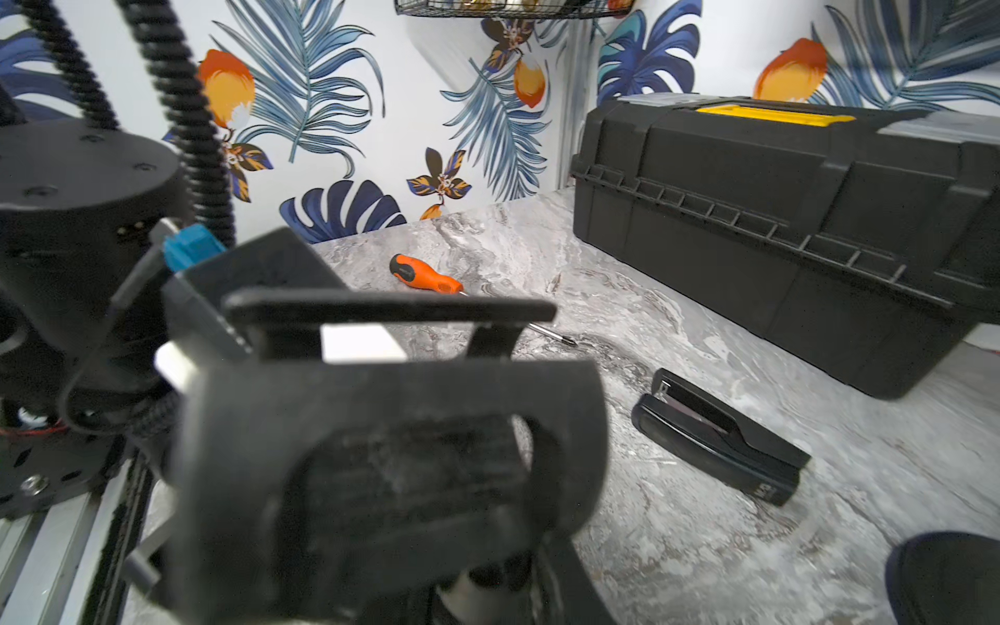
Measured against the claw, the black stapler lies right.
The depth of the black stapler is 24.6 cm.
